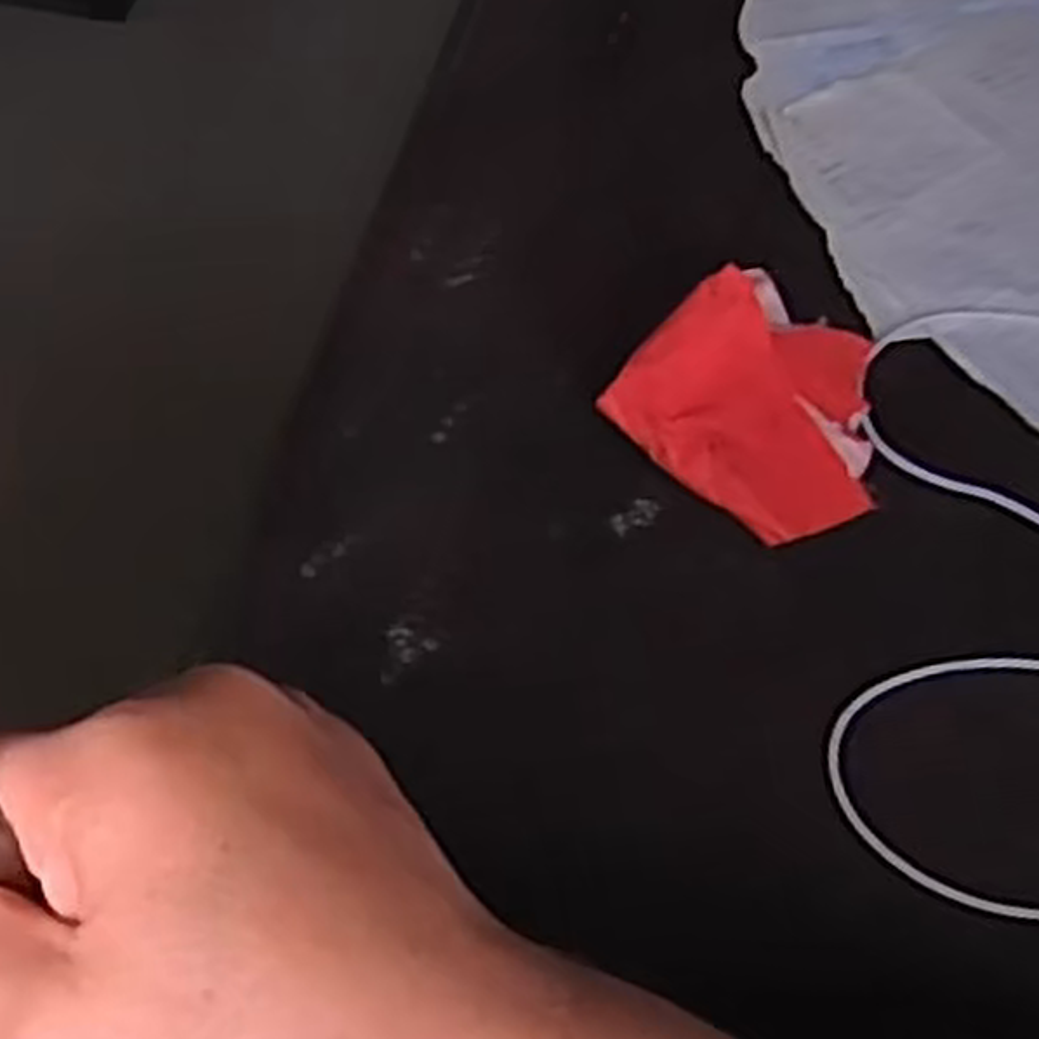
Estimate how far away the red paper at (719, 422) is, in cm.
57.6
